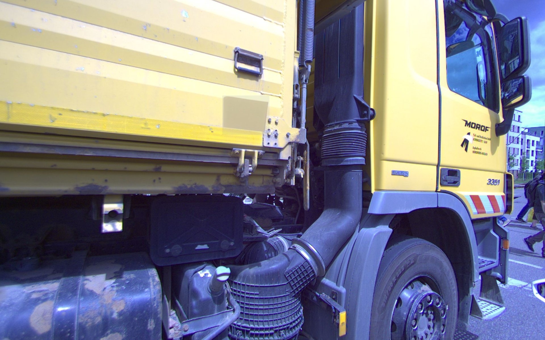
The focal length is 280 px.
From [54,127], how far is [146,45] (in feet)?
1.68

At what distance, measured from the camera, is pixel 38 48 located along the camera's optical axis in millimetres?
1042

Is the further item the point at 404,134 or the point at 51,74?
the point at 404,134

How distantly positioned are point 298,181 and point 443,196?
105 centimetres

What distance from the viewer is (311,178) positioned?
200 centimetres

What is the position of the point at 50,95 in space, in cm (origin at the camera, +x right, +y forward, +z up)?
(-84, 106, 28)

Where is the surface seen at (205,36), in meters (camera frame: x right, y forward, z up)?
(-0.27, 1.07, 0.50)

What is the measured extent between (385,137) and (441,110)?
0.72 metres

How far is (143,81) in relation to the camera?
50.1 inches

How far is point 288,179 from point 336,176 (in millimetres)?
997

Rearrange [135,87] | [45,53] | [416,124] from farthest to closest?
[416,124], [135,87], [45,53]

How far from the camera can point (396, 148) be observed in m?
1.65

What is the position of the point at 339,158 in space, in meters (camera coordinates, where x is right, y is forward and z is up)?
(0.37, 1.61, 0.07)

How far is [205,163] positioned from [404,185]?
111 centimetres

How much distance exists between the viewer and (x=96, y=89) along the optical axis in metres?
1.16

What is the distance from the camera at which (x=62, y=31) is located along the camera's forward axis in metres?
1.08

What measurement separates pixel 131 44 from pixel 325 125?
108 cm

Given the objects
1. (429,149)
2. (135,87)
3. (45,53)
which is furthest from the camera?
(429,149)

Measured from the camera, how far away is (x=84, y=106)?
114 centimetres

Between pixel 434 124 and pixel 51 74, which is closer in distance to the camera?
pixel 51 74

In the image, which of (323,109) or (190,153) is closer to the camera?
(190,153)

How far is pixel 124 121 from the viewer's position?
4.04 ft

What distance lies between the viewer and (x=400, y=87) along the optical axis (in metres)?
1.60
